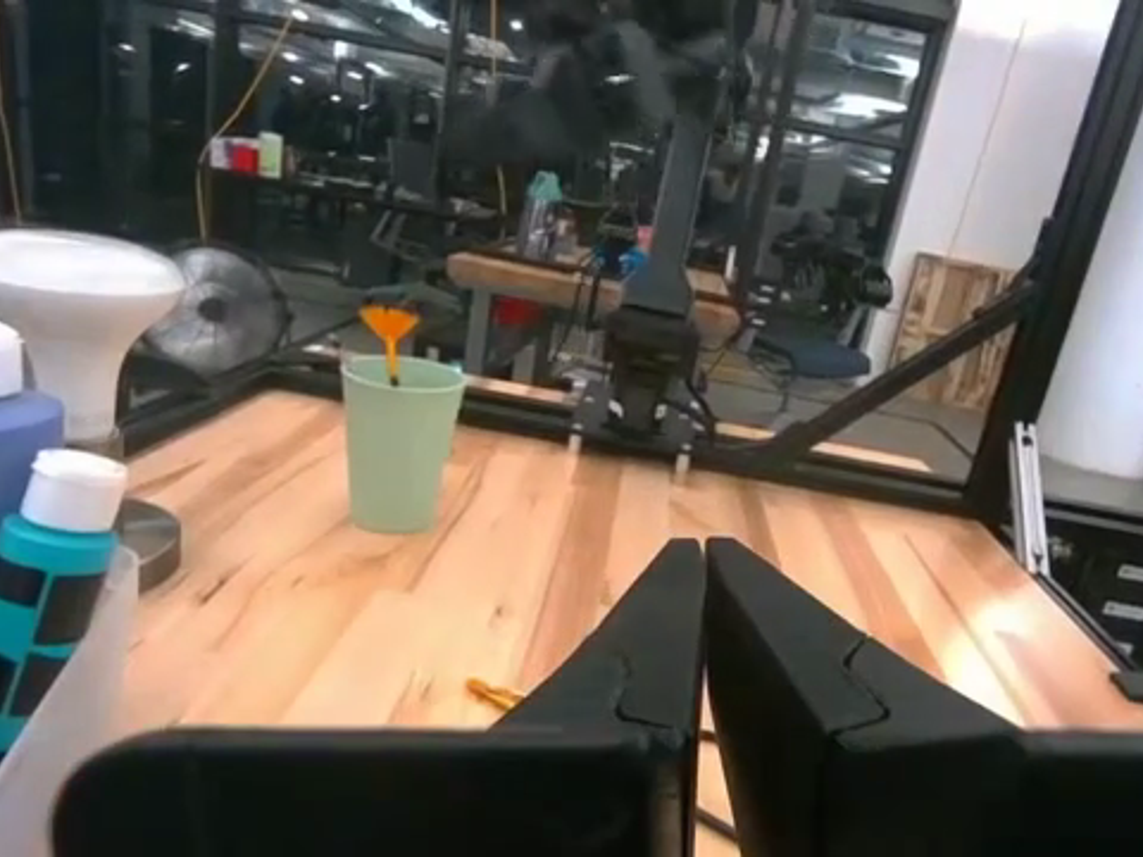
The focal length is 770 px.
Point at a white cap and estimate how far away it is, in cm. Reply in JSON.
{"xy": [75, 491], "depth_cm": 25.2}
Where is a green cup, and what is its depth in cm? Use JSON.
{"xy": [403, 417], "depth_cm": 49.0}
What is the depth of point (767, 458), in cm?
76.5
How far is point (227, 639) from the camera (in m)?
0.387
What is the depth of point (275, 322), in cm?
303.4
